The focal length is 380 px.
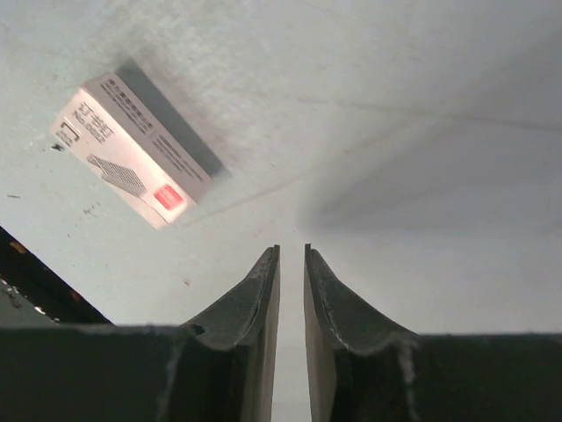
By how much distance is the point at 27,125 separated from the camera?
6.32 inches

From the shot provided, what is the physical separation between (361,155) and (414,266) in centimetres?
5.8

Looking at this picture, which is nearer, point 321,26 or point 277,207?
point 321,26

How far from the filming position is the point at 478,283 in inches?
6.33

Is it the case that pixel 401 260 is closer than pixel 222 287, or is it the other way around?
pixel 401 260

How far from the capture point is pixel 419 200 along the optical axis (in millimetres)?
144

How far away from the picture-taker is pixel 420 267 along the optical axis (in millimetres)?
162

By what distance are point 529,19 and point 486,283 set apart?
10.4 cm

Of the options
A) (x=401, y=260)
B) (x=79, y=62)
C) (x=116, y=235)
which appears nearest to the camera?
(x=79, y=62)

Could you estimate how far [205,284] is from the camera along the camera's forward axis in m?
0.196

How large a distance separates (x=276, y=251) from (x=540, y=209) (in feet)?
0.325

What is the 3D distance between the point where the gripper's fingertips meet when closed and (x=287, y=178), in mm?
30

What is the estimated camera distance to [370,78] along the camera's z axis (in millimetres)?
122

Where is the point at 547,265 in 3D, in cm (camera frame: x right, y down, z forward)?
(10.9, 2.2, 14.9)

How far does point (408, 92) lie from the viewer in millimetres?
123

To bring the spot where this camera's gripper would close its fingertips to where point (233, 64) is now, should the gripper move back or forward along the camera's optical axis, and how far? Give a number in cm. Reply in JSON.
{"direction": "back", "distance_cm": 2.0}

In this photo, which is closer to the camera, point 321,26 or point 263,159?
point 321,26

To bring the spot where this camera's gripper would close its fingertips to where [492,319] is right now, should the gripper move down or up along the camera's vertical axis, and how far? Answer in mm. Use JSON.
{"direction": "down", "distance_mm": 33}

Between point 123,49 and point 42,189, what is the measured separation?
8.6 centimetres

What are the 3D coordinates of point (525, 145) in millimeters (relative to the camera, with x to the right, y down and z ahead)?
(83, -22, 124)

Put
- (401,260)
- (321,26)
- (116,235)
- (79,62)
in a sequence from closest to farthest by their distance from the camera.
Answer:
(321,26) < (79,62) < (401,260) < (116,235)

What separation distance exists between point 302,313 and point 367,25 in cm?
13.6

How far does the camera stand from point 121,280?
8.17 inches

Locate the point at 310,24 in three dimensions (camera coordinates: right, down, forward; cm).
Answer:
(0.9, -5.8, 11.7)

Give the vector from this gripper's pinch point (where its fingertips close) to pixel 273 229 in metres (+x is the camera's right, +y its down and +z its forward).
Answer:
(-0.007, -0.009, 0.017)

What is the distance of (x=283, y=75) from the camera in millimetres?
128

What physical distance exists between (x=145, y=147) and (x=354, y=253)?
9.5 cm
